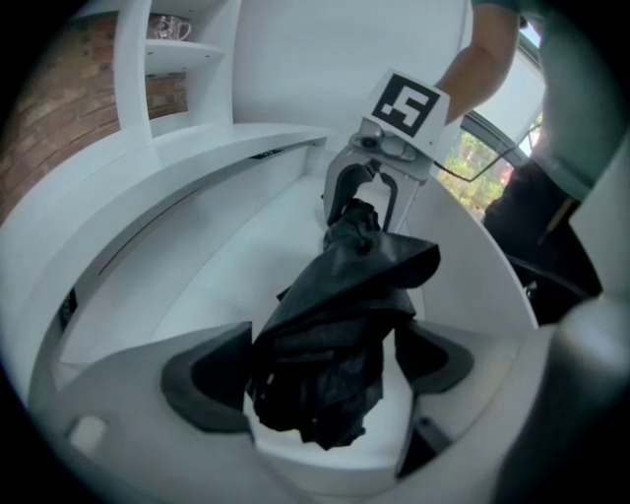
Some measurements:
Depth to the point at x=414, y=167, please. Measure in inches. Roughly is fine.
5 inches.
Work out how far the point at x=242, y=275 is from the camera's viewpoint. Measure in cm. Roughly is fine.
17 centimetres.
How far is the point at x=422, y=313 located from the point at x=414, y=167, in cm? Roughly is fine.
19 centimetres.
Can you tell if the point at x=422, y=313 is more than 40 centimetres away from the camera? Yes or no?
No.
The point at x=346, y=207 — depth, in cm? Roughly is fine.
21 centimetres.
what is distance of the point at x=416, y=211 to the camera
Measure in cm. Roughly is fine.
31 centimetres.
